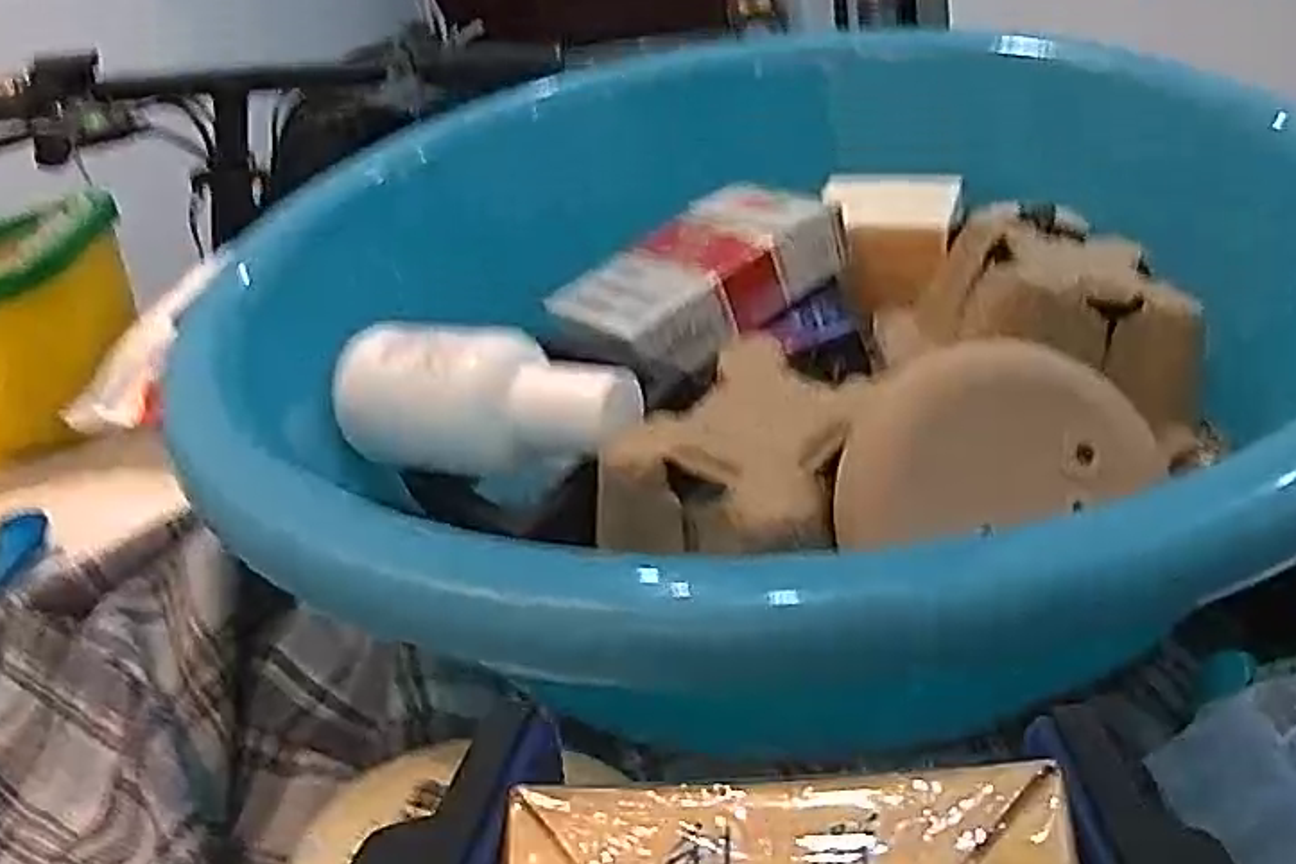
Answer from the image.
- With y measured upward from the image's bottom edge, is the y of the white bottle located at (x=474, y=400) less than the y of the bicycle handlebar?
A. yes B. no
- A
- In a camera frame with z pointing forward, is the z-offset from the white bottle located at (x=474, y=400) to the bicycle handlebar positive or negative?
A. negative B. positive
- B
- Relative to the bicycle handlebar, does the white bottle located at (x=474, y=400) belong to the foreground or the background of the shot?
A. the background B. the foreground
- B
- In the camera's image, would moving the bicycle handlebar straight to the right head it toward the white bottle located at (x=474, y=400)?
A. yes B. no
- A
- Which direction, right or left from the camera's perspective, does the white bottle located at (x=474, y=400) travel if someone pushes it directly toward the bicycle handlebar?
A. right B. left
- B
